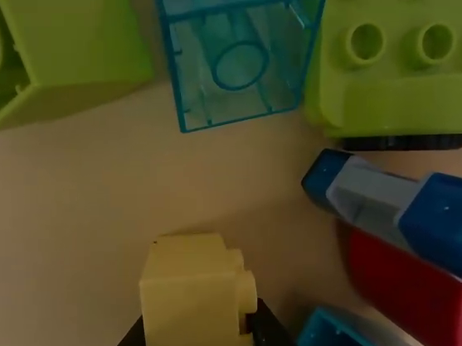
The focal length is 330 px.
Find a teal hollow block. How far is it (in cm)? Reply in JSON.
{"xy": [249, 79], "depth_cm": 7.9}
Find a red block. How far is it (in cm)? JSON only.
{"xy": [420, 297], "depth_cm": 7.3}
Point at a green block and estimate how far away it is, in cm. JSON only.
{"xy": [36, 60], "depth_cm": 5.6}
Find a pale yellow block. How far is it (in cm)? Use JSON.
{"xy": [197, 289], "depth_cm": 6.5}
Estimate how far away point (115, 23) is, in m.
0.068
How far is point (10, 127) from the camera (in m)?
0.084
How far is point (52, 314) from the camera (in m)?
0.097
